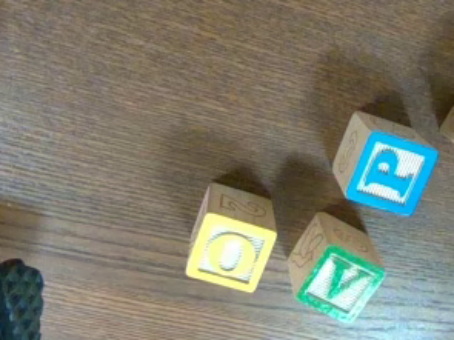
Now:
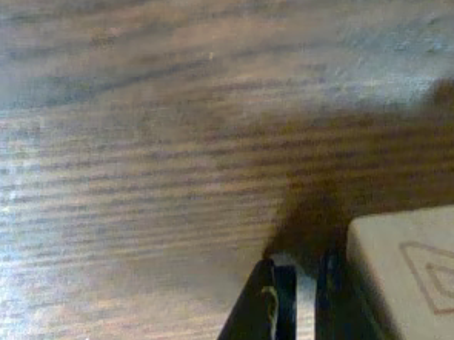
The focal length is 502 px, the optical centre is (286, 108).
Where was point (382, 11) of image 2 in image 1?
out of view
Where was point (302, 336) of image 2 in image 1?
out of view
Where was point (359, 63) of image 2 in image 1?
out of view
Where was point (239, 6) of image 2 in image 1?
out of view
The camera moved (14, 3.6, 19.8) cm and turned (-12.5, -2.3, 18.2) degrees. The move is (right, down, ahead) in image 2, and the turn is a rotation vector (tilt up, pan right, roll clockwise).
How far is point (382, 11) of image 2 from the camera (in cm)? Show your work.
Match in image 1: out of view, so can't triangulate
Depth by eye ≈ 7.9 cm
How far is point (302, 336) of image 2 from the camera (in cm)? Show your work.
Match in image 1: out of view, so can't triangulate
Depth by eye ≈ 10.6 cm
